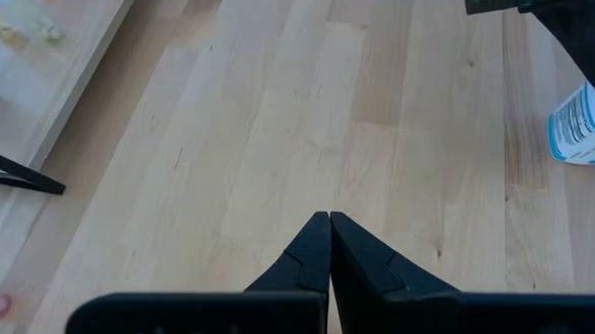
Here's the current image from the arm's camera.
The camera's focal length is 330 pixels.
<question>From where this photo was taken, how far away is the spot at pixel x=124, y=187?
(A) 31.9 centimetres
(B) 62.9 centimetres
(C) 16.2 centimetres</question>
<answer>A</answer>
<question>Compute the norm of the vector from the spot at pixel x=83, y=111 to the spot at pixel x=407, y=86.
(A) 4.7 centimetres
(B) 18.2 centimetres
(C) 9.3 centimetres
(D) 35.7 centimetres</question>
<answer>D</answer>
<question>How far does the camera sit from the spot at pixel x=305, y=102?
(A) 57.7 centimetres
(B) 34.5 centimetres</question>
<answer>B</answer>
